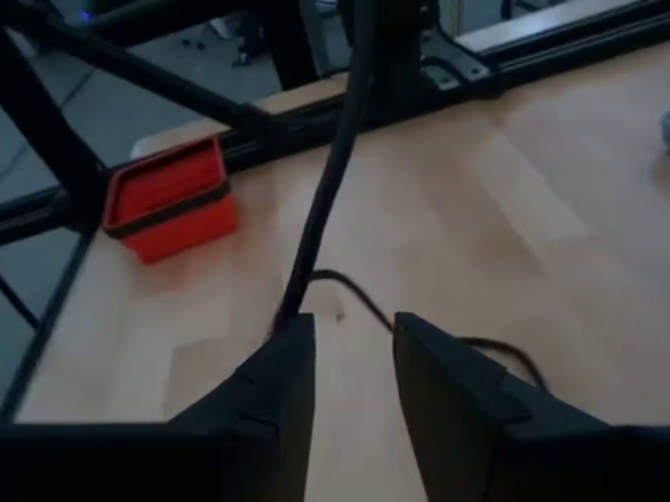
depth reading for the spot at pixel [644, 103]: 0.408 m
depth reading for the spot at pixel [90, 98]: 3.924 m
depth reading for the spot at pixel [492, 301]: 0.288 m
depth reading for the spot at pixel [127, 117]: 3.249 m
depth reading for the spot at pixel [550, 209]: 0.337 m
